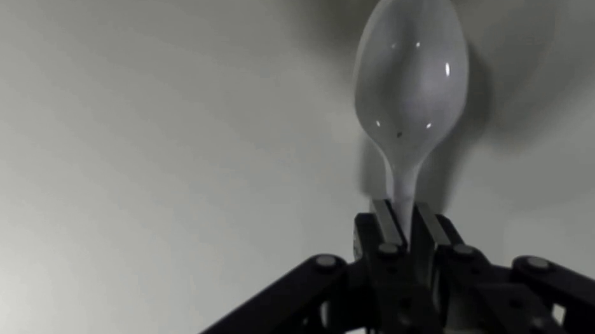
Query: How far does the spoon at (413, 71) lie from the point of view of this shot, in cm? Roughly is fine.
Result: 15 centimeters
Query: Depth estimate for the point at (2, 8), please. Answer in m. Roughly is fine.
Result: 0.20 meters
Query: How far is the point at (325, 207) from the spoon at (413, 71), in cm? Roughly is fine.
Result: 6 centimeters
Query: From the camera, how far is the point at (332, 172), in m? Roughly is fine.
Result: 0.18 meters
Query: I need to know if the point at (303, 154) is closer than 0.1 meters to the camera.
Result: no
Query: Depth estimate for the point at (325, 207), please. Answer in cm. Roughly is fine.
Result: 18 centimeters
